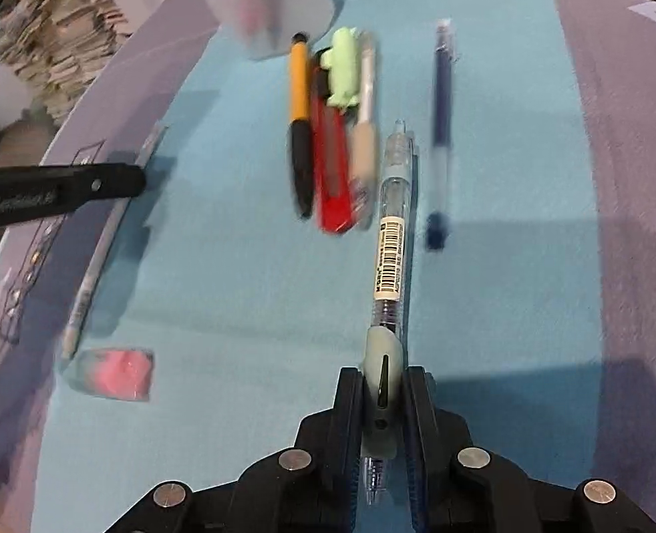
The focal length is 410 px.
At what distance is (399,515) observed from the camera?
10.7 centimetres

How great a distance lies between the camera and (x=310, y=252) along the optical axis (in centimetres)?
16.2

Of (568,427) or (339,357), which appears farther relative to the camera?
(339,357)

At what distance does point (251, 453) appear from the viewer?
13.3 centimetres

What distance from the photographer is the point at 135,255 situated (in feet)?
0.660

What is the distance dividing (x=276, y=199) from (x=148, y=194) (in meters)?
0.091

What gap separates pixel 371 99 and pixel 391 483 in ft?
0.527

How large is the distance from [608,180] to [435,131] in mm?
76

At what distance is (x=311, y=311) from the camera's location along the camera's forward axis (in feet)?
0.490

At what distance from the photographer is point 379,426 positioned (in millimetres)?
114

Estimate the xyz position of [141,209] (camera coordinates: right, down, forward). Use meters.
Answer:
(-0.107, -0.032, 0.217)

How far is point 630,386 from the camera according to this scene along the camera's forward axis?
97mm

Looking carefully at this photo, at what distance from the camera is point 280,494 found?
6.7 centimetres

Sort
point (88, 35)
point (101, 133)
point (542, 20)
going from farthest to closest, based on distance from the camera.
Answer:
point (88, 35) > point (101, 133) > point (542, 20)

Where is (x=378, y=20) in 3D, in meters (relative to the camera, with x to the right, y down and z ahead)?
(0.027, -0.154, 0.223)

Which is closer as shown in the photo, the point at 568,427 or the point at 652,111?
the point at 568,427

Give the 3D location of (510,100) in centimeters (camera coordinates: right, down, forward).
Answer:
(8.0, -7.6, 16.1)

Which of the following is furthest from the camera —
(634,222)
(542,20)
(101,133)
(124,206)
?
(101,133)

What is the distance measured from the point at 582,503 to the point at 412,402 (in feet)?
0.161

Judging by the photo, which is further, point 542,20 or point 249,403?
point 542,20

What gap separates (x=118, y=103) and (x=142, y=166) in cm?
12.0

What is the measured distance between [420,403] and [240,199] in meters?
0.132

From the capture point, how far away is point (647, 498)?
8.0 cm
